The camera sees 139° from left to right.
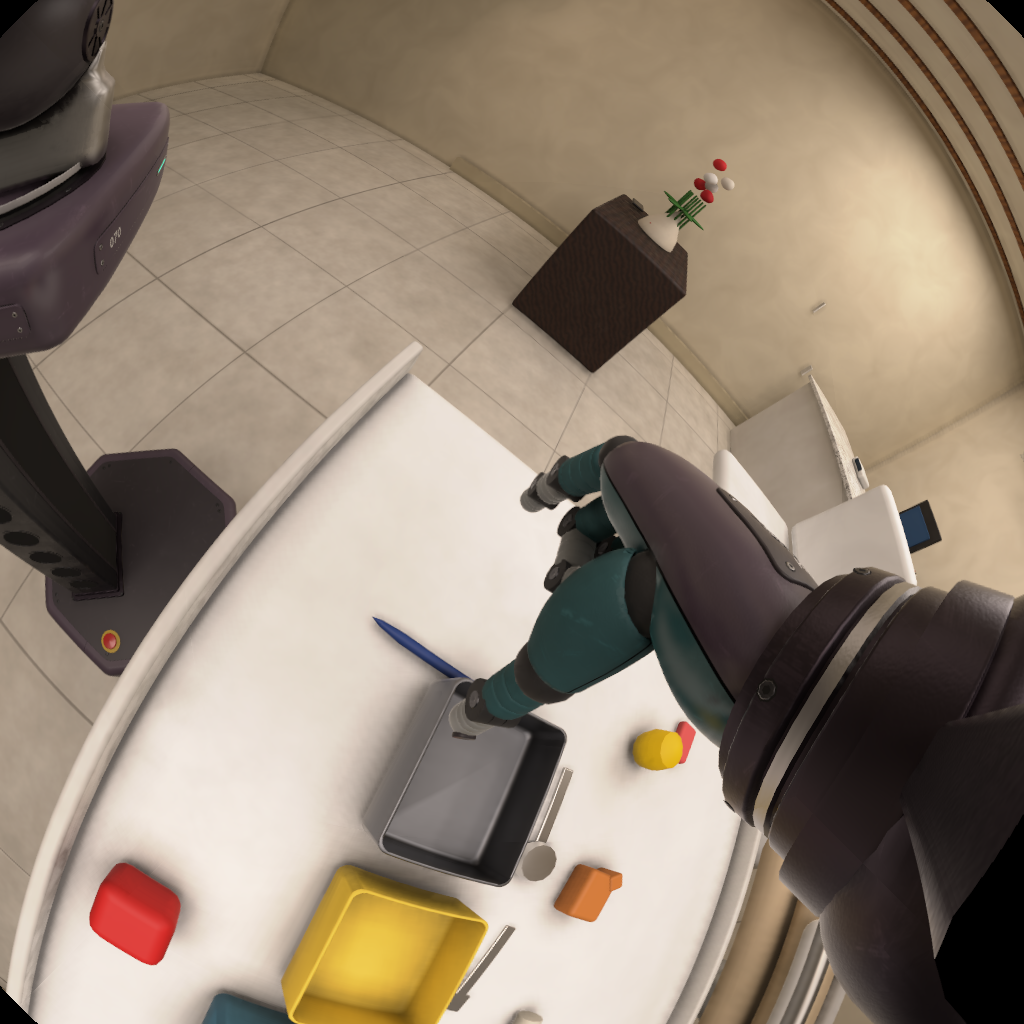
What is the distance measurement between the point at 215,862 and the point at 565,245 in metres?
2.299

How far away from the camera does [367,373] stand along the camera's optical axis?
4.798ft

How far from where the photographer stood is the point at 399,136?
2.467m

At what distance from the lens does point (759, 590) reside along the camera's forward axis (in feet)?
0.236

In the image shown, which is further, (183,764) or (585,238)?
(585,238)

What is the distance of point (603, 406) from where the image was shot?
7.325 ft

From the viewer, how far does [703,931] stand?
333 mm

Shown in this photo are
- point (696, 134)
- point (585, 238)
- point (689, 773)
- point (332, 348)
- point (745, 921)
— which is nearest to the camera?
point (689, 773)

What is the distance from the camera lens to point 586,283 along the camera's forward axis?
6.239ft

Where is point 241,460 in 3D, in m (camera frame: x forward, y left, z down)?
(1.088, 0.820, -0.156)

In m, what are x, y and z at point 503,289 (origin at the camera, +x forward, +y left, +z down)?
(2.181, 0.049, -1.275)

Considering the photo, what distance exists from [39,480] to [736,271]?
11.960 ft

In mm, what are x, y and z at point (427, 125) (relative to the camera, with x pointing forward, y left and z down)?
(2349, 687, -3144)

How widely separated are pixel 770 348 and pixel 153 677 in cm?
380.2

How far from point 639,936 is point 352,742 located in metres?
0.421

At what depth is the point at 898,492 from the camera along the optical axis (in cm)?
261.8

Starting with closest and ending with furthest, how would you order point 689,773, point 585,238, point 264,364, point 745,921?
point 689,773
point 745,921
point 264,364
point 585,238

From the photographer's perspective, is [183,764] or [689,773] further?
[689,773]

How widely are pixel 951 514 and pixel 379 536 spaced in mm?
3959

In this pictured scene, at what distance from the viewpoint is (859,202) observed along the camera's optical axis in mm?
1634

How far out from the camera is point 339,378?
1.387 meters

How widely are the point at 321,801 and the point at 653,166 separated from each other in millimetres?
3475

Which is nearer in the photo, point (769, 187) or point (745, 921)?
point (745, 921)
